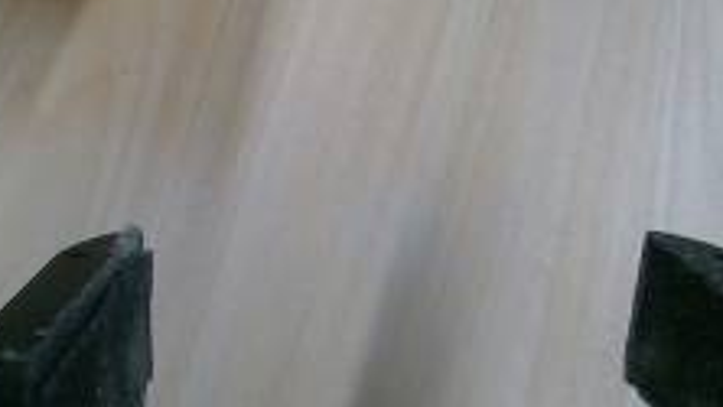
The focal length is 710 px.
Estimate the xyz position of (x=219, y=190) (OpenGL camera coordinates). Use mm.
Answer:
(-38, 3, -186)

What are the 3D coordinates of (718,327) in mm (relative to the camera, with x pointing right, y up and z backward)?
(41, -14, -83)

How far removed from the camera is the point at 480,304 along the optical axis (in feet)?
0.58

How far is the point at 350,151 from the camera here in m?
0.19

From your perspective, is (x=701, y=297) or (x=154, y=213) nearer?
(x=701, y=297)

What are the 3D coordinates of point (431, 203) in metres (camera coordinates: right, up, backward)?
(0.018, 0.000, -0.185)

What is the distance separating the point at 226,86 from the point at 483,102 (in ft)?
0.23

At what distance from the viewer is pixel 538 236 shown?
0.599 ft

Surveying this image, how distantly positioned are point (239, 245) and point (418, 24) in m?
0.08

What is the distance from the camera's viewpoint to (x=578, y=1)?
0.20 meters

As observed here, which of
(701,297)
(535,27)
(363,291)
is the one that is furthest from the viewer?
(535,27)

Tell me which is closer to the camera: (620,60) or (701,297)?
(701,297)

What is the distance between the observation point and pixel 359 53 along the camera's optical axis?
19.7 cm

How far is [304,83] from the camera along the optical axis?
195mm

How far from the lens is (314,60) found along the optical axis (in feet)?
0.65

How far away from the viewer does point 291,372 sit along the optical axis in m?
0.17

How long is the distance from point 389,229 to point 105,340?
110mm

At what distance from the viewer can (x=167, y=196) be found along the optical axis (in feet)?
0.61

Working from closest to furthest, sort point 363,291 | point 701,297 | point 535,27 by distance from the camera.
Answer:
point 701,297 → point 363,291 → point 535,27

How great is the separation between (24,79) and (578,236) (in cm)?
15.6

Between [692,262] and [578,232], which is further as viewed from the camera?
[578,232]

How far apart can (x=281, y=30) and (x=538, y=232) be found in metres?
0.09
